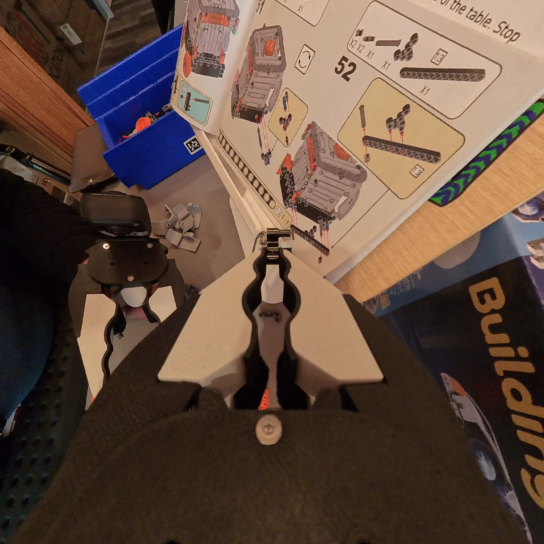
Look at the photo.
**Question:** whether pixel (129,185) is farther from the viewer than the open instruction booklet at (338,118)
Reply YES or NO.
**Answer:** YES

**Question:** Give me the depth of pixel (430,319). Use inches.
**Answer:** About 6.0 in.

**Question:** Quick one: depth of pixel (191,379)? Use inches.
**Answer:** 2.5 in from the camera.

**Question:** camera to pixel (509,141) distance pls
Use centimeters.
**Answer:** It's about 8.6 cm away.

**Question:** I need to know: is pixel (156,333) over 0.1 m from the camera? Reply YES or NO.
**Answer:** NO

